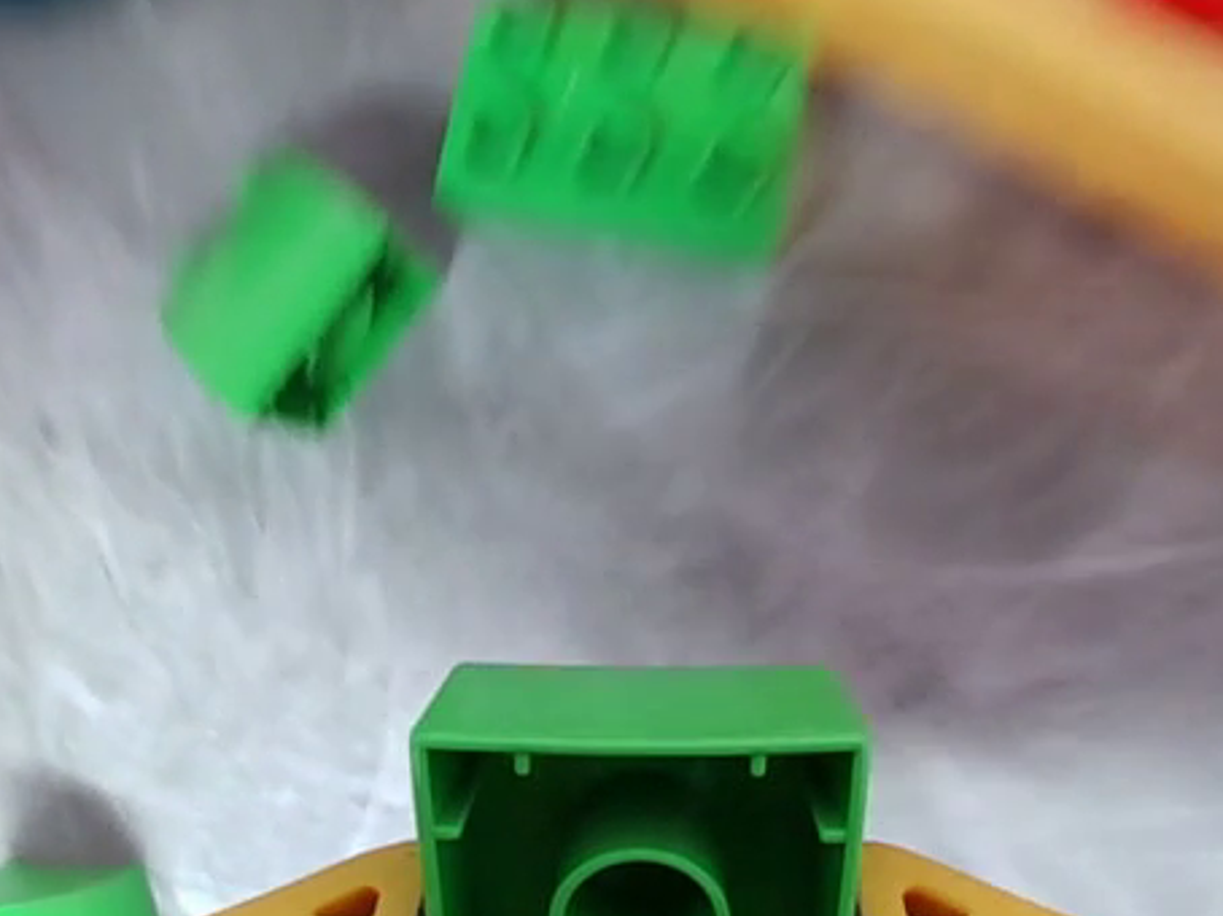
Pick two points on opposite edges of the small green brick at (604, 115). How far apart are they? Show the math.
Physical span ≈ 4.8 cm
Endpoints: (456, 92), (799, 147)
Span in the image = √((799 − 456)² + (147 − 92)²) = 347 px
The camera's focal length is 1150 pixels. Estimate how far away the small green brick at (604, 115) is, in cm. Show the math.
Depth = focal length × physical span ÷ span in the image = 1150 × 4.8 ÷ 347 = 15.9 cm
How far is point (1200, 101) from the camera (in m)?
0.10
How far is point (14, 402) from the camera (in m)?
0.17
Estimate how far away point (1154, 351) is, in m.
0.16
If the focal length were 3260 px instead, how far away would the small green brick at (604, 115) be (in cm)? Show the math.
Depth = focal length × physical span ÷ span in the image = 3260 × 4.8 ÷ 347 = 45.1 cm
